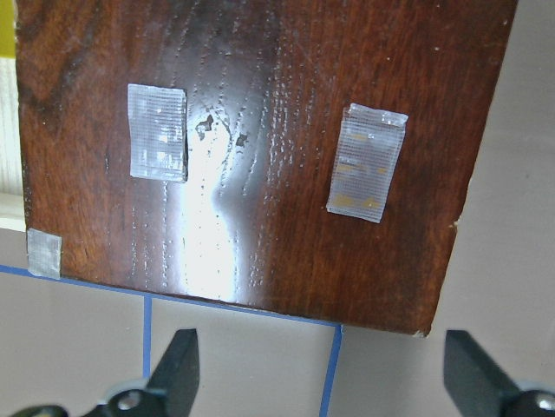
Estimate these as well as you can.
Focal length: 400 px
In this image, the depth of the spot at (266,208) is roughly 229 mm.
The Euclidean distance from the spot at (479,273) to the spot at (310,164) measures 312 mm.
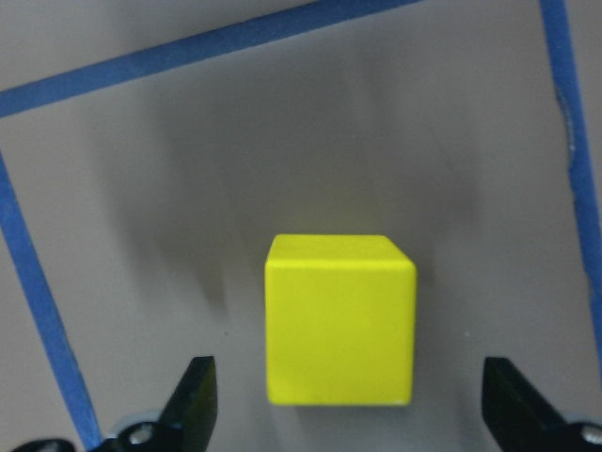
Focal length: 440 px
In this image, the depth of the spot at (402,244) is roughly 185 mm.
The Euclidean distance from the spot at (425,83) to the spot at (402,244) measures 66 mm.
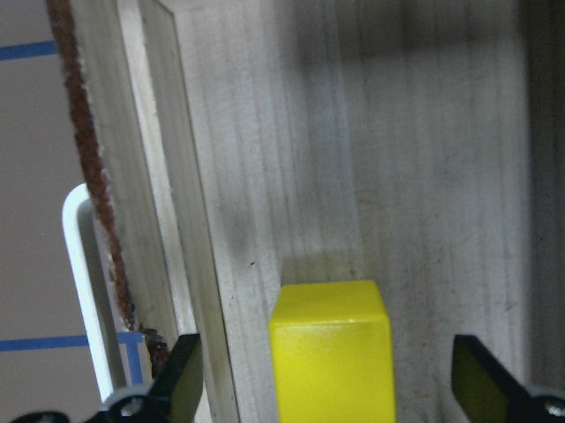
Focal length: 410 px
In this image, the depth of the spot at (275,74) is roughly 201 mm.
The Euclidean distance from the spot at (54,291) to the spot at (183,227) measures 244 mm.
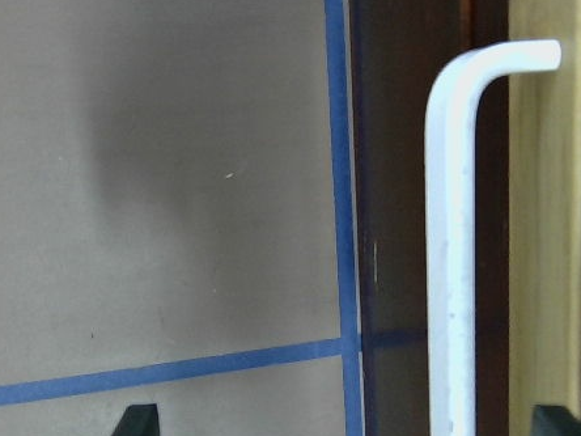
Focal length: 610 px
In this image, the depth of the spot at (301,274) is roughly 321 mm.
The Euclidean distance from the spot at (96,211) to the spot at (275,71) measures 112 mm.
